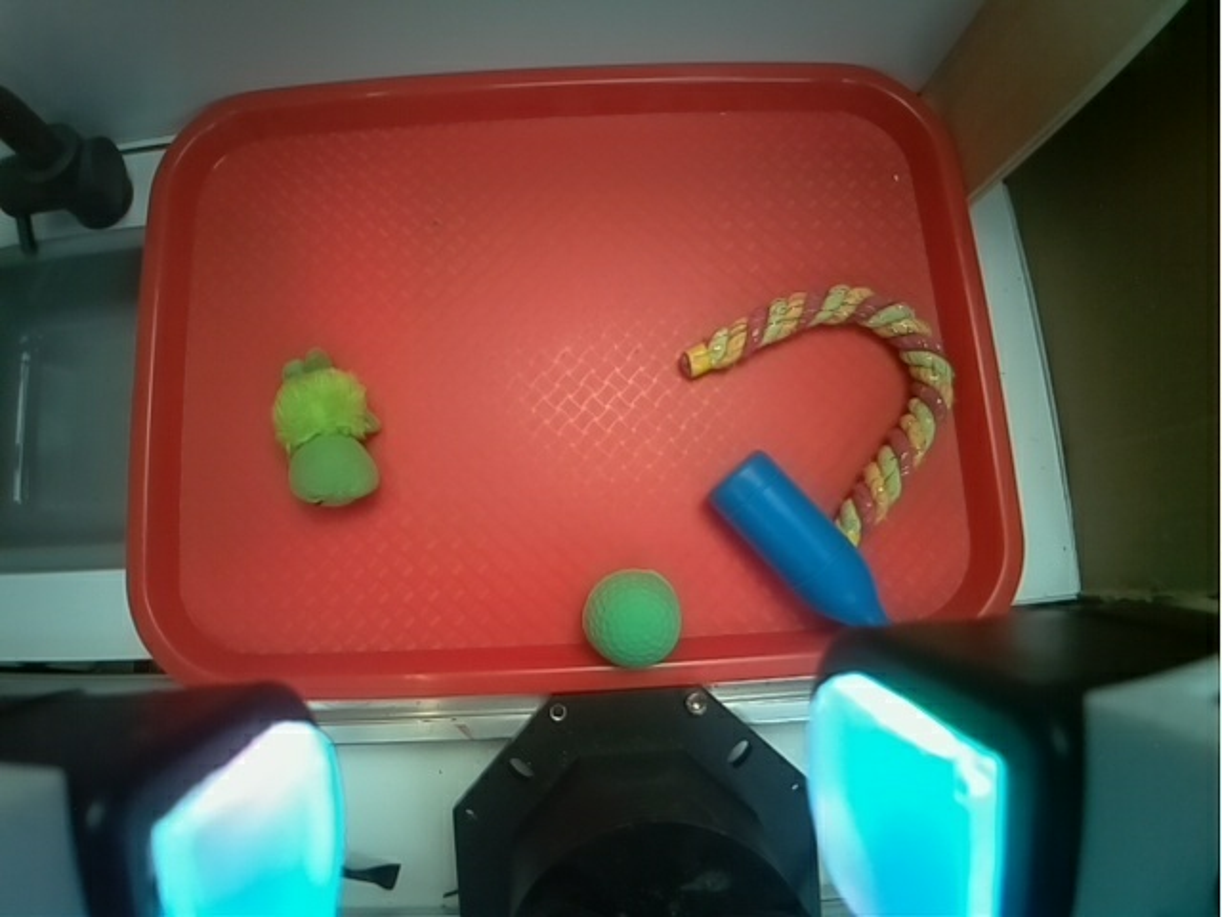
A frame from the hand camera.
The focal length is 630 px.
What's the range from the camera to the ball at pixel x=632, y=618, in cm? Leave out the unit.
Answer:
25.3
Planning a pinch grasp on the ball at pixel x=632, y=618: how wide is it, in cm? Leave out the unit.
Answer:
4.0
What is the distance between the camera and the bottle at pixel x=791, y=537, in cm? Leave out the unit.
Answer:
26.1
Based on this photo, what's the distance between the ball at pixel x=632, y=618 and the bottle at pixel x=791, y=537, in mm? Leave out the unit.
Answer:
74
